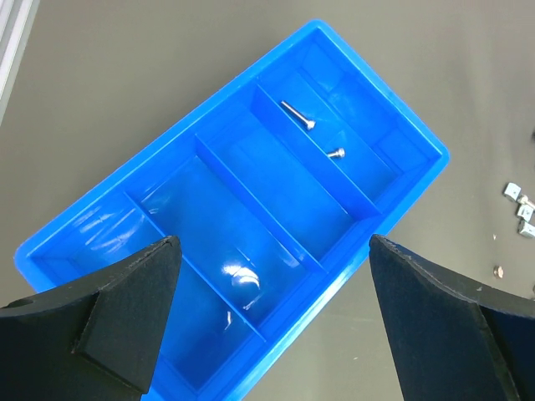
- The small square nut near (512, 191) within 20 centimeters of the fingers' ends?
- no
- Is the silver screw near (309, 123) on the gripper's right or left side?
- Confirmed: right.
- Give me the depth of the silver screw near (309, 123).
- Roughly 38.4 centimeters.
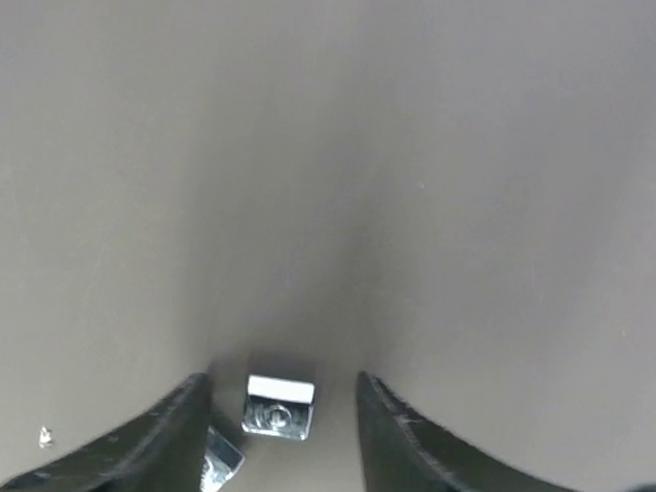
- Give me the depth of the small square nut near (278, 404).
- Roughly 15.3 centimeters.
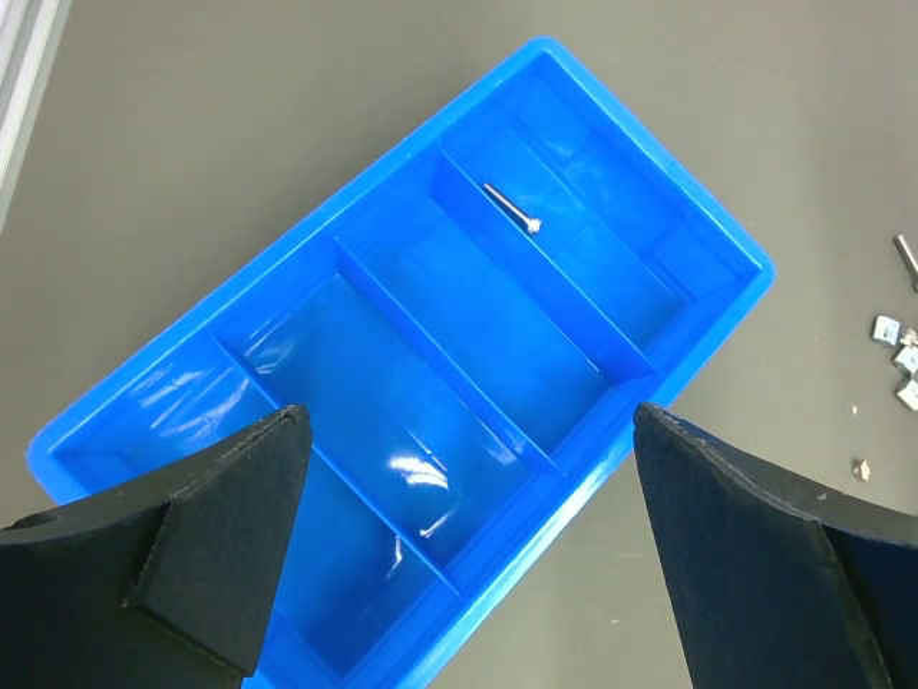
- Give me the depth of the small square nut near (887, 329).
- Roughly 42.6 centimeters.
